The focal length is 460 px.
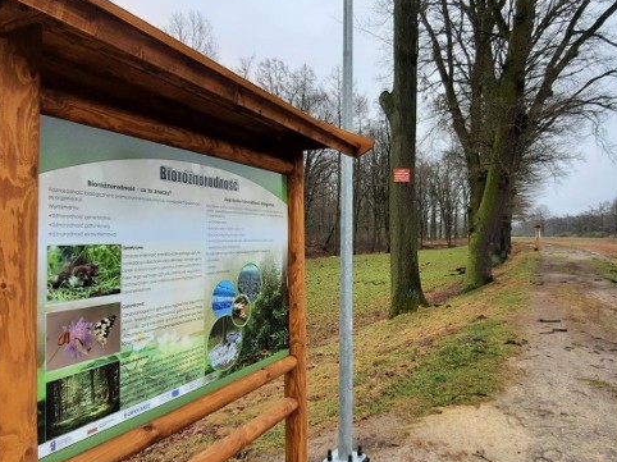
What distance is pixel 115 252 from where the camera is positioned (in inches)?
68.6

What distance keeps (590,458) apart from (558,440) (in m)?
0.31

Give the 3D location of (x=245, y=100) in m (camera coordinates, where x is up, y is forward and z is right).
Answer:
(0.55, 1.96, -0.26)

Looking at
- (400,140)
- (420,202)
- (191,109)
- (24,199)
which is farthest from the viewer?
(420,202)

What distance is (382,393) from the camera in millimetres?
5287

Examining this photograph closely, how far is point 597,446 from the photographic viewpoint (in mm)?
3669

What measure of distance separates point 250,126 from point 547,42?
16144 millimetres

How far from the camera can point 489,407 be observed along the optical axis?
14.7 feet

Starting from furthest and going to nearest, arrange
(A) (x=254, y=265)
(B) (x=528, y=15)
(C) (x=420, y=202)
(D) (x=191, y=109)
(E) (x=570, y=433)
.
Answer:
1. (C) (x=420, y=202)
2. (B) (x=528, y=15)
3. (E) (x=570, y=433)
4. (A) (x=254, y=265)
5. (D) (x=191, y=109)

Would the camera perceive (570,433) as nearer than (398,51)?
Yes

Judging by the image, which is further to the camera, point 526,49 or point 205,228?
point 526,49

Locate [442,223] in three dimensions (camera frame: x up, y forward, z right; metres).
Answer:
(0.99, 56.90, 16.93)

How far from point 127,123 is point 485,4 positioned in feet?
52.1

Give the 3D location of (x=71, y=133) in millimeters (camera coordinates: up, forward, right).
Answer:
(328, 1603, -790)

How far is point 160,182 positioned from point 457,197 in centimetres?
5092

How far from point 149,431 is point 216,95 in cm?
133

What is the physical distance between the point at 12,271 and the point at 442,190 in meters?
49.5

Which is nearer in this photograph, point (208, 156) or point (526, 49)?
point (208, 156)

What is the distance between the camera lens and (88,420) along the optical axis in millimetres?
1659

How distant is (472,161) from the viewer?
17.2 m

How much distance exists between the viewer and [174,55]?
1.63 meters

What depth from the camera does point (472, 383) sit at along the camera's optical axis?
202 inches

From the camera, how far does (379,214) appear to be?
41.4 metres
